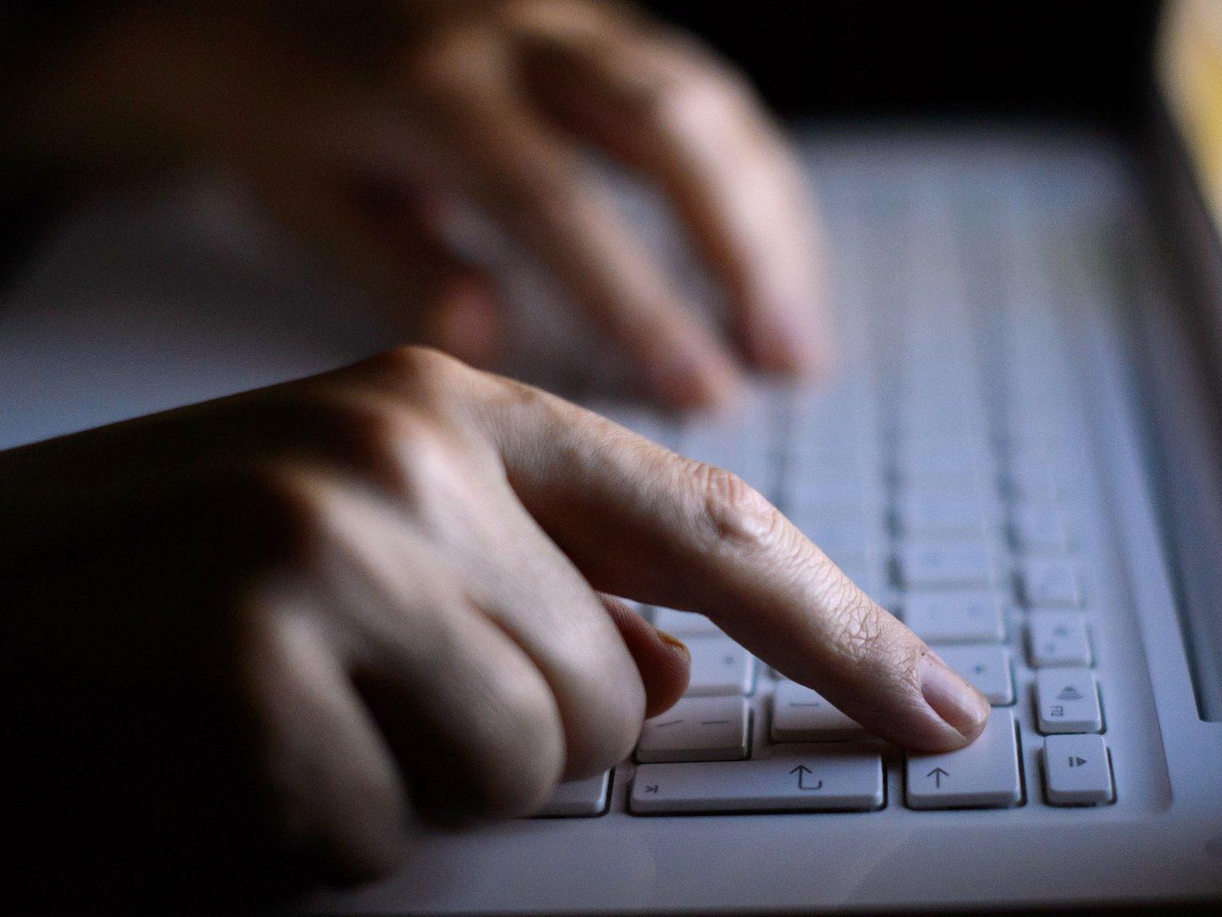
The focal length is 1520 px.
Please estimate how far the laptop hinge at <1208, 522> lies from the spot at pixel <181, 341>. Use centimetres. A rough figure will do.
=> approximately 23 cm
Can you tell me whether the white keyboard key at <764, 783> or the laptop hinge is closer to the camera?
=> the white keyboard key
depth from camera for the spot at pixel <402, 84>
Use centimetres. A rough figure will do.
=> approximately 39 cm
